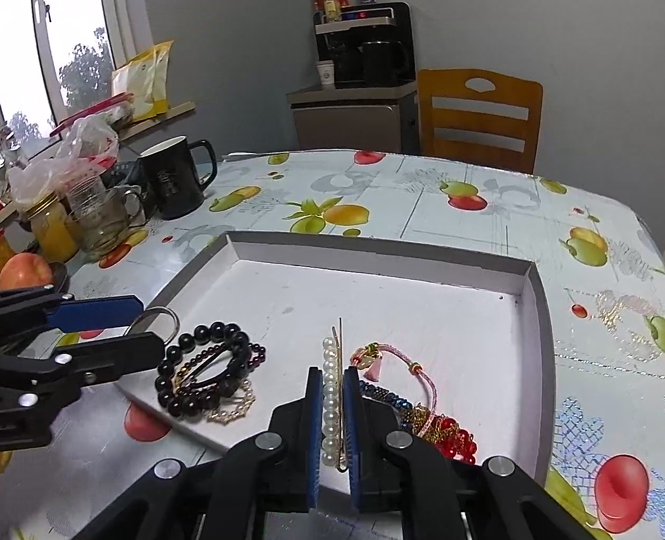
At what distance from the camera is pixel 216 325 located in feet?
0.805

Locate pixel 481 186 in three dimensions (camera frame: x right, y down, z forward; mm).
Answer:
(214, -124, 426)

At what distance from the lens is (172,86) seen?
36.93 inches

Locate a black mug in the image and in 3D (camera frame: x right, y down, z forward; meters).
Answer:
[176, 178], at (-0.234, -0.143, 0.439)

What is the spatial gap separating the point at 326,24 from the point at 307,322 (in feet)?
4.102

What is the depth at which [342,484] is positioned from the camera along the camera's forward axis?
14.2cm

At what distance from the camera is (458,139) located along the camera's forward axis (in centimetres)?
102.1

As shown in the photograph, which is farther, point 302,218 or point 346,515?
point 302,218

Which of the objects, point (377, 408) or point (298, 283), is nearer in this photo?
point (377, 408)

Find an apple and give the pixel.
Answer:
(25, 273)

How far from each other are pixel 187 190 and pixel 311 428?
468 millimetres

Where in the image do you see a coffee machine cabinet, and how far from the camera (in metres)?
[361,79], 1.163 metres

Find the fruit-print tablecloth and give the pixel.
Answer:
(625, 323)

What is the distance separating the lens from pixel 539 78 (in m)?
0.885

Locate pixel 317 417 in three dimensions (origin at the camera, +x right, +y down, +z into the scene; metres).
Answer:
(-0.004, 0.043, 0.089)

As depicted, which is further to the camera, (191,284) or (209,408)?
(191,284)

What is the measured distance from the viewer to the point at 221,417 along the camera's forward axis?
0.190 m

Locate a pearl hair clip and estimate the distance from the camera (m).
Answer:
(333, 403), 0.115 m

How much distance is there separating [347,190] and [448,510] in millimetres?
433

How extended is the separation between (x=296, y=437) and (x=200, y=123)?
1.307 m

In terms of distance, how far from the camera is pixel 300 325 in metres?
0.254

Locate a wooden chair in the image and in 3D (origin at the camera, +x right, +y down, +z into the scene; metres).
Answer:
(479, 117), at (0.480, -0.510, 0.910)

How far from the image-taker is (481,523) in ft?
0.169
